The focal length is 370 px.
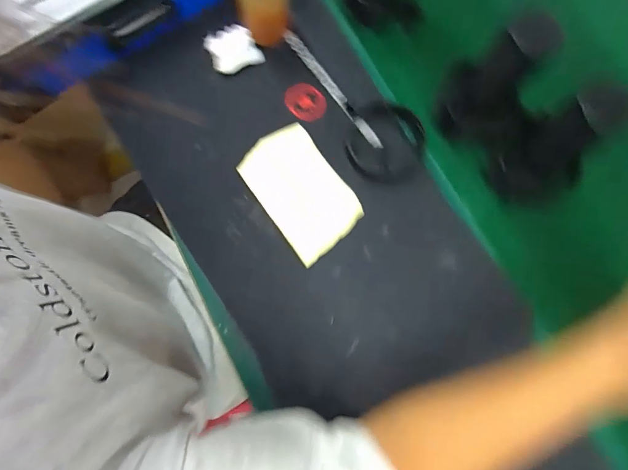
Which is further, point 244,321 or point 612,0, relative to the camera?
point 612,0

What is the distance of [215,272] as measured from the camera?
45.2 centimetres

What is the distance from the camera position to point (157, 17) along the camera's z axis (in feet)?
1.66

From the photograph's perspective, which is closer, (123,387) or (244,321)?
(123,387)

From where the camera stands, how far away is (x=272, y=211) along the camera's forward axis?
18.38 inches

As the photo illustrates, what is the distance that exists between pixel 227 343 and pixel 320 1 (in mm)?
513

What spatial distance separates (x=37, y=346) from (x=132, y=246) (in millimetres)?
283

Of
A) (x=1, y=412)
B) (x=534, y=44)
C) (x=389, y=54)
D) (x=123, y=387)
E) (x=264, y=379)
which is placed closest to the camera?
(x=1, y=412)

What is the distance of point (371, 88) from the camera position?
503 millimetres

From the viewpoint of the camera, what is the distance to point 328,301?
44.3cm

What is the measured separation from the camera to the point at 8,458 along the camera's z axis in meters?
0.16

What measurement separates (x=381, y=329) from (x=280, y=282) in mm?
133

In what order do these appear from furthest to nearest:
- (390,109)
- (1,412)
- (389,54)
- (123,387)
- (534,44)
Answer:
(389,54), (390,109), (534,44), (123,387), (1,412)

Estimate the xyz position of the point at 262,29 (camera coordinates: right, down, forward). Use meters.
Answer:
(-0.071, -0.287, 0.510)

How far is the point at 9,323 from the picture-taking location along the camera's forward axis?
8.25 inches

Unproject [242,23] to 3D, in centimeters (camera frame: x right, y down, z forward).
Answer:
(-9.9, -29.5, 50.7)

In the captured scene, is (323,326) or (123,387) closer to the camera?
(123,387)

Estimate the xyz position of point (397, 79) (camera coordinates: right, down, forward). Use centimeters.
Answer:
(12.8, -23.9, 55.9)

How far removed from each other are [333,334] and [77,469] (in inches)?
11.51

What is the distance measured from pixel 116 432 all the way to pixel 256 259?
0.26 m

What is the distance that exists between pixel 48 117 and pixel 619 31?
1.08m

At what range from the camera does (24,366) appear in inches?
7.88

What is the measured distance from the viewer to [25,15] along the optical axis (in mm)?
456
